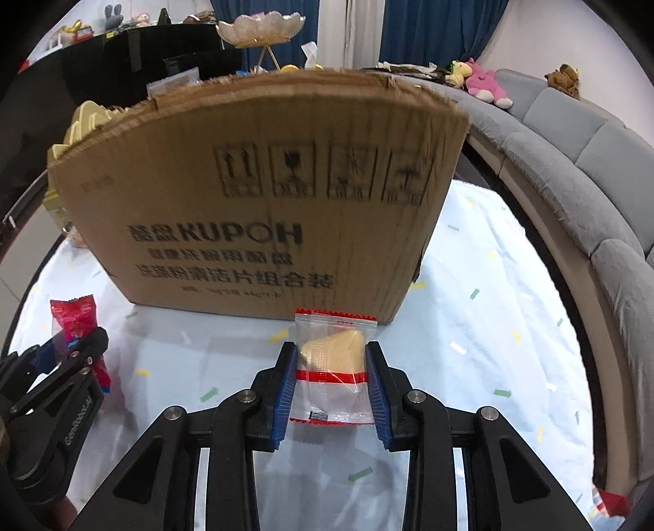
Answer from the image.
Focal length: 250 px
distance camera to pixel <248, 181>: 3.0 inches
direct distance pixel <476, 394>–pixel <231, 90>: 12.0 inches
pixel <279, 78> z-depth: 5.8 inches
